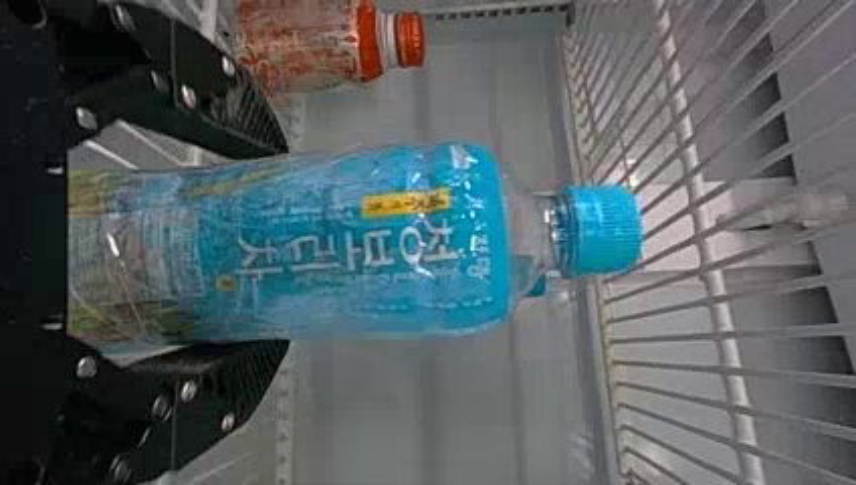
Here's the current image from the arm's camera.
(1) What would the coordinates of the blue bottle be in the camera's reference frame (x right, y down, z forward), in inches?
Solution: (-0.5, 0.0, 4.7)
